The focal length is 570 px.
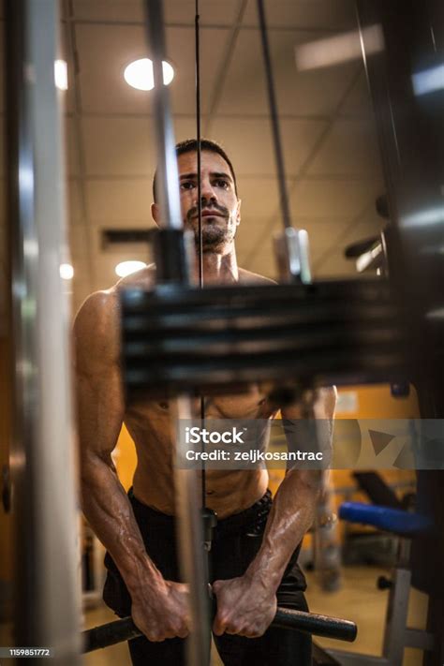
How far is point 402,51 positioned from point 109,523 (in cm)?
92

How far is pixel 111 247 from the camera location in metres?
3.18

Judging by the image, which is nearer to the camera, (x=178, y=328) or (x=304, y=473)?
(x=178, y=328)

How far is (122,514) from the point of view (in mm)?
993

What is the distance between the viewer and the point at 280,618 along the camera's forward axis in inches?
31.2

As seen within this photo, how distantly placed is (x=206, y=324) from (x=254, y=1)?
1.60m

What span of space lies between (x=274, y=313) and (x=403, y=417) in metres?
0.99

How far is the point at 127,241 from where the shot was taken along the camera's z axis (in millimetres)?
3105

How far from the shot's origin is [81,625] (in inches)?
18.5

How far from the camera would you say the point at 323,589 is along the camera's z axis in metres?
3.36

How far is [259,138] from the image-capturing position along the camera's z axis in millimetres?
2271

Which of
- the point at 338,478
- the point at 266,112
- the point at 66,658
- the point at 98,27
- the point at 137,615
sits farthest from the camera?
the point at 338,478

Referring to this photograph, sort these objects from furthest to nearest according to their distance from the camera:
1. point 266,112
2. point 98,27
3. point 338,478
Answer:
1. point 338,478
2. point 266,112
3. point 98,27

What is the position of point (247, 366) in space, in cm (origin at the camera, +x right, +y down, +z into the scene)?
(2, 3, 45)

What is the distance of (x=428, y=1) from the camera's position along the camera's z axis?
37.4 inches

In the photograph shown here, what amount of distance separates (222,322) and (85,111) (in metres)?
1.90

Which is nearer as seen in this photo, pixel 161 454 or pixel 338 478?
pixel 161 454

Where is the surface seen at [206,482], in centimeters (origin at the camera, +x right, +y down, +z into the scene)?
(-3, 31, 118)

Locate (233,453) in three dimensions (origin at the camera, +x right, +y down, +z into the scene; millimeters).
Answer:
(24, 245, 1155)

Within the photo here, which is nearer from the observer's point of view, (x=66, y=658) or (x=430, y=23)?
(x=66, y=658)

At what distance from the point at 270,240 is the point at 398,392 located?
6.82 feet

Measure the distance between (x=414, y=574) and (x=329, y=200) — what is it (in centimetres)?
182

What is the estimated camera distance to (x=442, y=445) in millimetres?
1071
